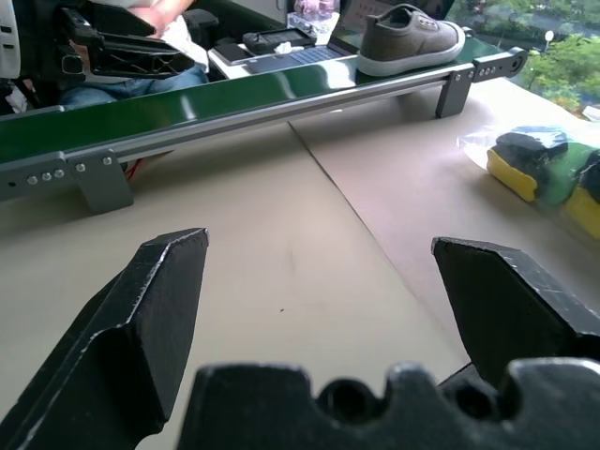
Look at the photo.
which is deeper the spot at pixel (529,142) or the spot at pixel (475,78)
Reply in plain English.
The spot at pixel (475,78) is the farther one.
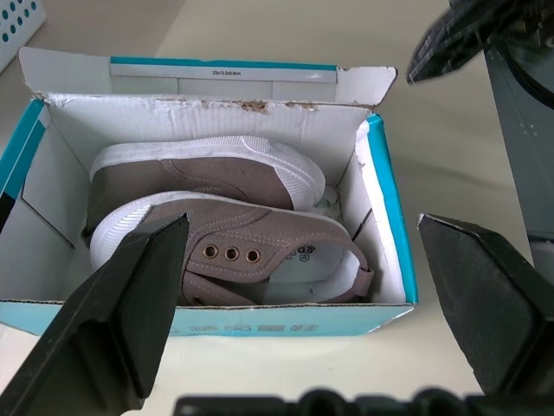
which is deeper the spot at pixel (66,157) or the spot at pixel (229,260)
Reply in plain English.
The spot at pixel (66,157) is the farther one.
